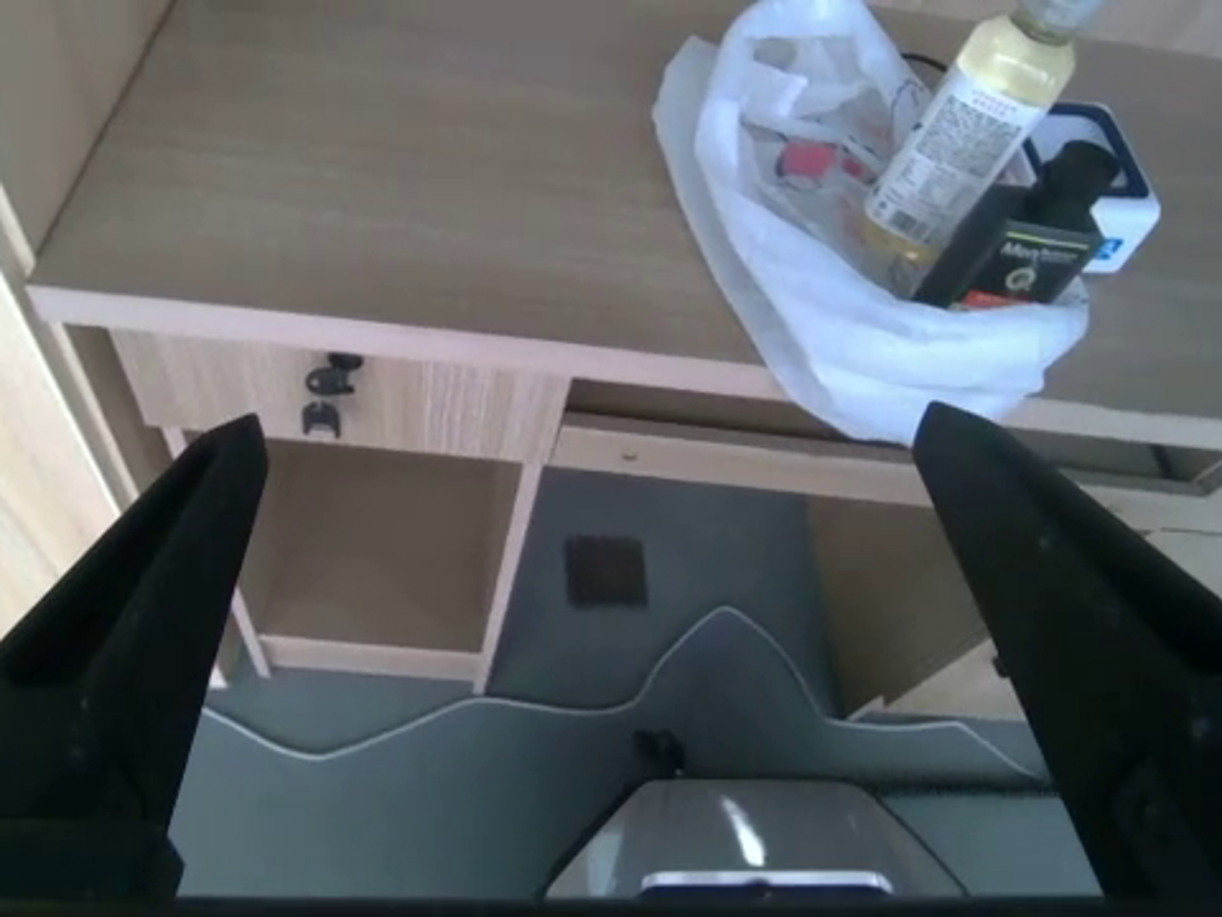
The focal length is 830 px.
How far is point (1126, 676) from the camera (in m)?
0.085
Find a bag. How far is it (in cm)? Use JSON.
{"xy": [782, 115], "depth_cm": 63.2}
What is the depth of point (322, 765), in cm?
103.6
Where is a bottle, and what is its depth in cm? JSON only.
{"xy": [1009, 75], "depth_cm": 47.7}
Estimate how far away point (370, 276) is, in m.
0.501
